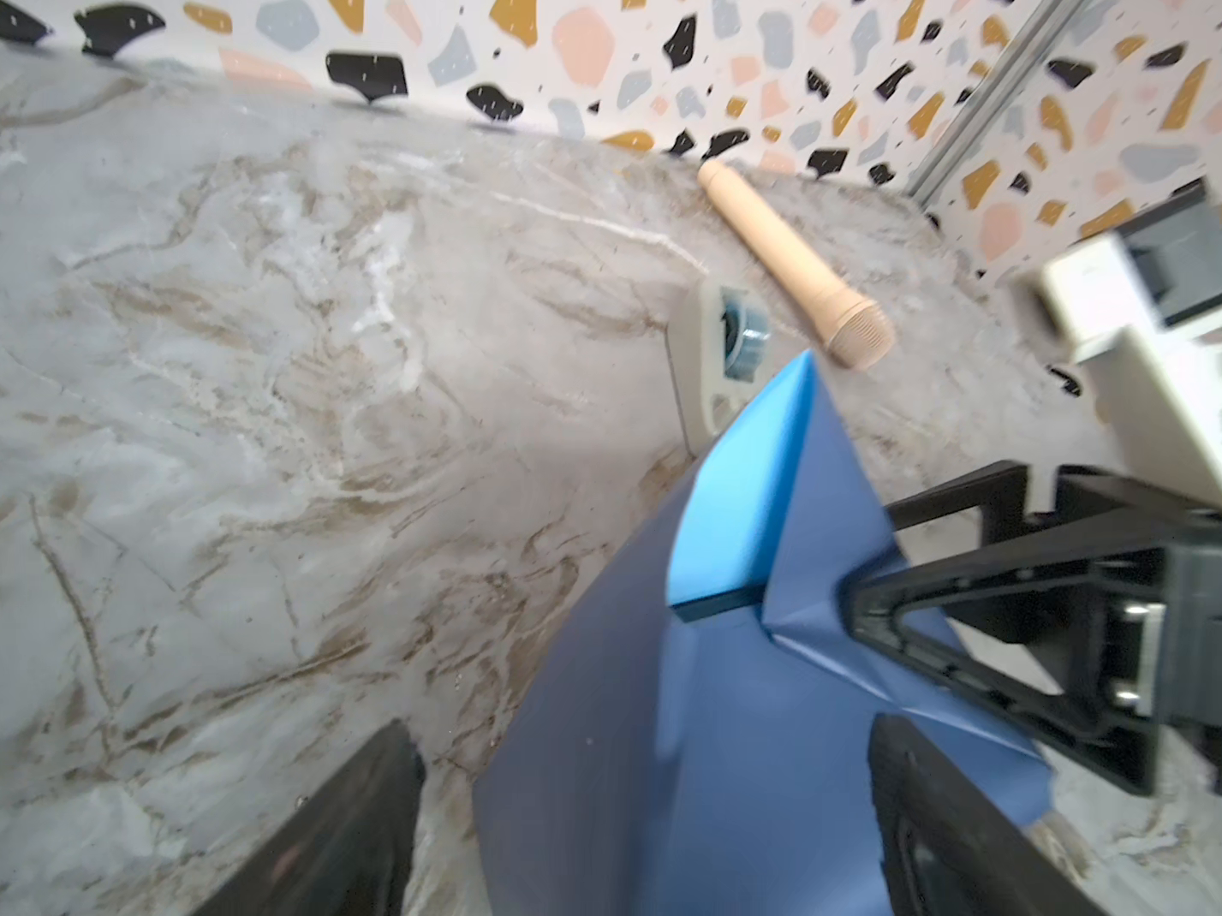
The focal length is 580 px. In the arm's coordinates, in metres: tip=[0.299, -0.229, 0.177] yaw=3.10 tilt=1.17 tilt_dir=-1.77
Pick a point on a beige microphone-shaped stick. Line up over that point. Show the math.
Beige microphone-shaped stick: pixel (855, 329)
Spot straight below the gripper: (486, 856)
Offset right in the image ≈ 0.228 m
Offset up in the image ≈ 0.318 m
Image right, in the arm's axes = (cos(yaw), sin(yaw)) = (cos(3.10), sin(3.10)) = (-0.999, 0.042)
Image up, in the arm's axes = (-sin(yaw), cos(yaw)) = (-0.042, -0.999)
Move = offset right * image right + offset up * image up = 0.228 * (-0.999, 0.042) + 0.318 * (-0.042, -0.999) = (-0.241, -0.308) m
Goal = tip + move = (0.299, -0.229) + (-0.241, -0.308) = (0.058, -0.537) m
Length of the move = sqrt((-0.241)^2 + (-0.308)^2) = 0.391 m
Lined up already (within 0.02 m)? 0.391 >= 0.02, so no
